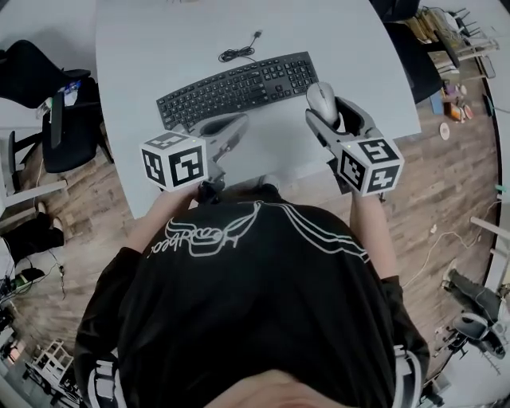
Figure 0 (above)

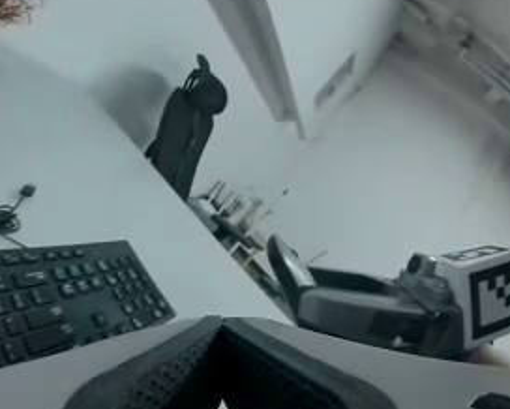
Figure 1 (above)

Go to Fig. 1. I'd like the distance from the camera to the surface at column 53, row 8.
0.56 metres

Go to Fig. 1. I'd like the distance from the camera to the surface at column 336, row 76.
2.32 metres

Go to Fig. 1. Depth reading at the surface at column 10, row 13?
0.27 metres

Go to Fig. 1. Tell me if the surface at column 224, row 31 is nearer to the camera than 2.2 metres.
yes

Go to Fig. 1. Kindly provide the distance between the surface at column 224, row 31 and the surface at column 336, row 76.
1.47 metres

